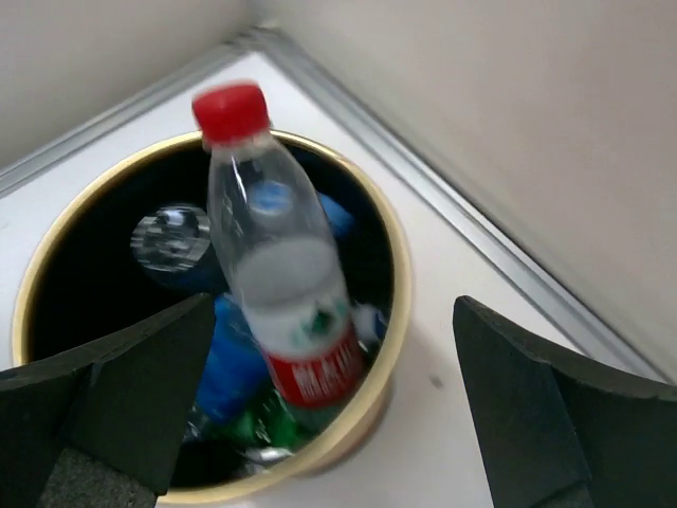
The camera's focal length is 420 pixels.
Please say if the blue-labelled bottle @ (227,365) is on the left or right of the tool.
Left.
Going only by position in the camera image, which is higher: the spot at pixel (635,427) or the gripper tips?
The gripper tips.
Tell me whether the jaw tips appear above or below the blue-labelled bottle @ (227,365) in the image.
Above.
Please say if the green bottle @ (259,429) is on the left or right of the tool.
Left.
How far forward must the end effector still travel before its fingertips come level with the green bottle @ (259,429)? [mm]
About 14 millimetres.
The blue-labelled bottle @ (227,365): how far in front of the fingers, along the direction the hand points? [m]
About 0.041 metres.
